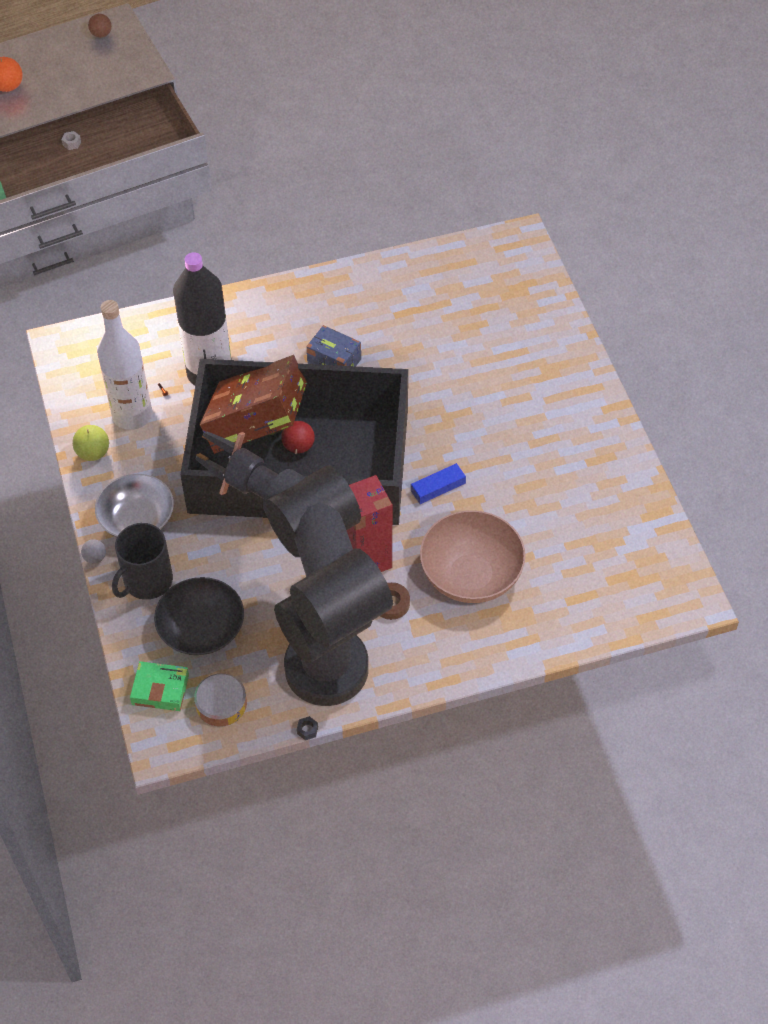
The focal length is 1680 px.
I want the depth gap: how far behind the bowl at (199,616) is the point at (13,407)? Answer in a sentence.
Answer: Behind the bowl at (199,616), at a greater camera distance, sits the point at (13,407), by 1.18 m.
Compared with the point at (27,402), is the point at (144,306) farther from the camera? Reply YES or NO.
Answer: NO.
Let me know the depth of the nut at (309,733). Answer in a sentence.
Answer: Looking through the camera, the nut at (309,733) is about 2.74 m away.
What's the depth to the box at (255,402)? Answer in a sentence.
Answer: The photo places the box at (255,402) at a depth of 2.88 m.
